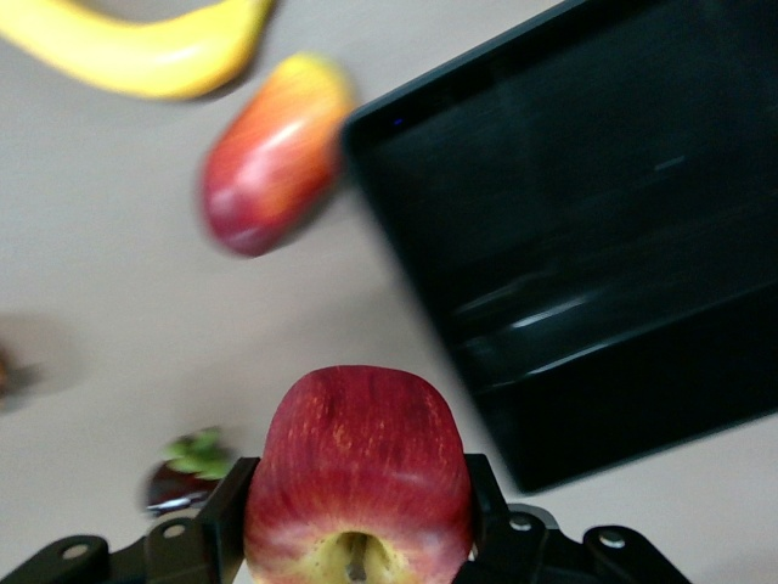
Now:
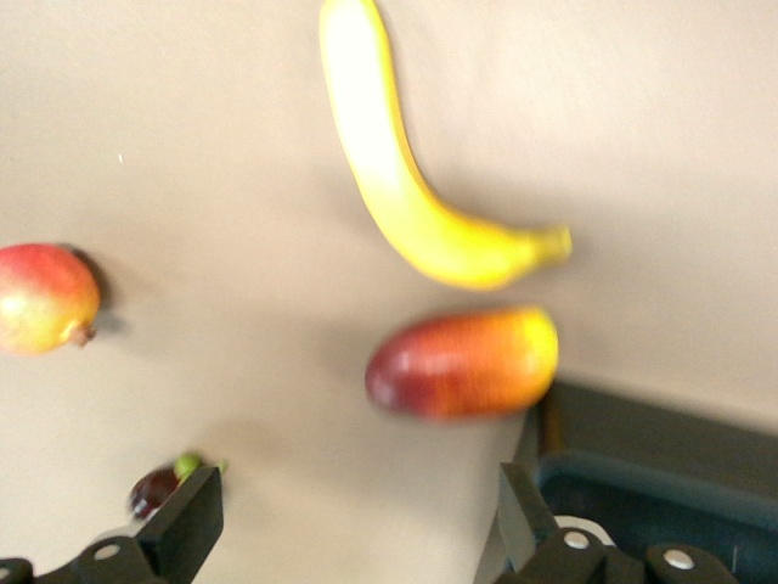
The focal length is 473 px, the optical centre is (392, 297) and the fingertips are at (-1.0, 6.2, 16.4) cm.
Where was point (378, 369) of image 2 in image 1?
[214, 217]
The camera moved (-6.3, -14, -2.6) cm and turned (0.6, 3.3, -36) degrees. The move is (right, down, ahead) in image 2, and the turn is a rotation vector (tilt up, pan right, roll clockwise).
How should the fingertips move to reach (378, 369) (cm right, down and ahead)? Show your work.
Same point in image 1: (214, 217)
Lens distortion: small
Corrected for the turn = (214, 217) rotated by (-0.6, -3.3, 36) degrees = (266, 121)
Parallax in y = 121 - 369 = -248 px
Pixels from centre = 121 - 297 = -176 px
Depth = (focal length * move down - pixels from centre * move ahead) / parallax = (473 * (-14) - (-176) * (-2.6)) / (-248) = (-6622 - 457.6) / (-248) = -7079.6 / (-248) = 28.5 cm
Right of the camera = (x - centre x) * depth / focal length = (378 - 392) * 28.5 / 473 = -0.8 cm
Down from the camera = (y - centre y) * depth / focal length = (369 - 297) * 28.5 / 473 = 4.3 cm
From the fingertips = (right, down, depth) - fingertips = (-0.8, 4.3, 28.5) - (-1.0, 6.2, 16.4) = (0.2, -1.9, 12.1) cm
Between the fingers? no
